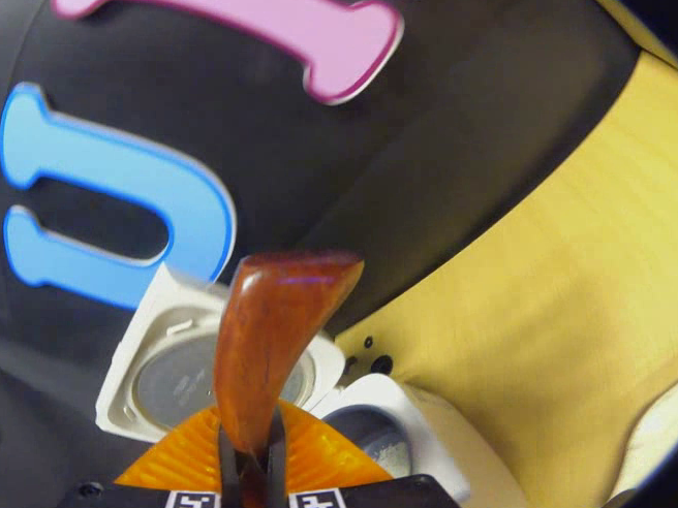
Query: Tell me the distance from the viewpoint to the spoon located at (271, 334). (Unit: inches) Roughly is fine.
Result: The depth of the spoon located at (271, 334) is 3 in.
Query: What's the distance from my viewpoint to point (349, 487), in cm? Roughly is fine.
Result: The z-distance from the camera to point (349, 487) is 7 cm.
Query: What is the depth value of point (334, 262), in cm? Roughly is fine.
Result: From the viewpoint of this photo, point (334, 262) is 9 cm away.
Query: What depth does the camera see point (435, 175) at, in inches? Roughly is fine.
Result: The range from the camera to point (435, 175) is 15 in.
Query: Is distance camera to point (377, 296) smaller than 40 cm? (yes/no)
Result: no
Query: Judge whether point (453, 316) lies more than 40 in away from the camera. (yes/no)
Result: no
